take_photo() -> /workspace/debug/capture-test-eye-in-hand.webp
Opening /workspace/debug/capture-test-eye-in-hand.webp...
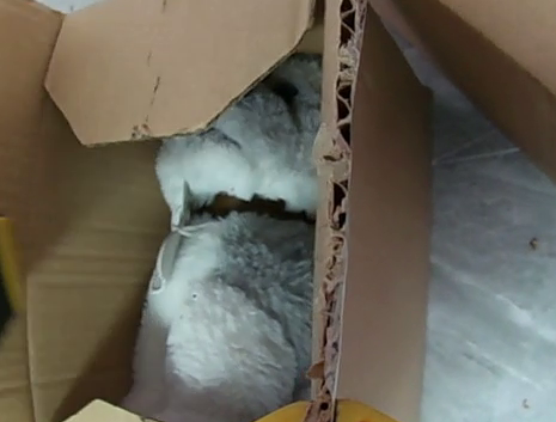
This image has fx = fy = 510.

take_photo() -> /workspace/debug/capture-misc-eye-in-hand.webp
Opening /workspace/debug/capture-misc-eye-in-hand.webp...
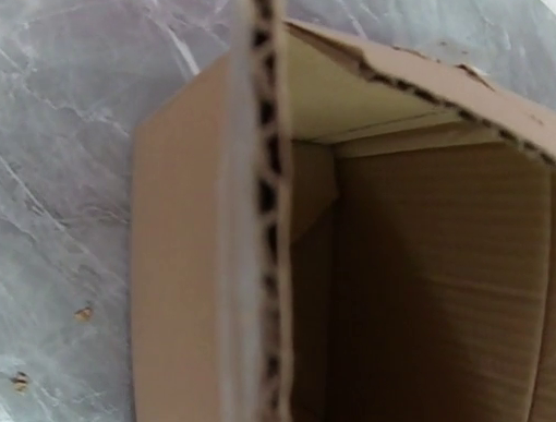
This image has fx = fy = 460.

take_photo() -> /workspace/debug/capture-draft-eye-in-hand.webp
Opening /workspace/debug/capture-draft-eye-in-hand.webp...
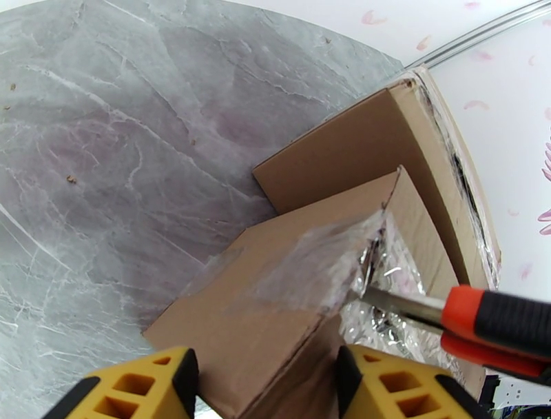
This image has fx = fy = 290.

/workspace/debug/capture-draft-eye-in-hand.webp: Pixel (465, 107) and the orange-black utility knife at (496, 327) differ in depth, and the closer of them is the orange-black utility knife at (496, 327).
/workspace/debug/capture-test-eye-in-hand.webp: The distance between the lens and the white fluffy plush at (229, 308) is 7.4 inches.
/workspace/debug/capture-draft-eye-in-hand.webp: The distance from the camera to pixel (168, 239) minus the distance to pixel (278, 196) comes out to -1.7 inches.
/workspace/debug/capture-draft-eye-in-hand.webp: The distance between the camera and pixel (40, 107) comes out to 6.8 inches.
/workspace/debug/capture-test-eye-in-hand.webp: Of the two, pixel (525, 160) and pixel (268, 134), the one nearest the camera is pixel (268, 134).
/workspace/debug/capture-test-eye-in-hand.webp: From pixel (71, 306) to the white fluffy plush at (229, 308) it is 3.1 inches.
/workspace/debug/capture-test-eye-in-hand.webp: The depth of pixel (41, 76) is 7.6 inches.
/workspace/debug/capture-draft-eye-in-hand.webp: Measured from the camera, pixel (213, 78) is 11.0 inches away.
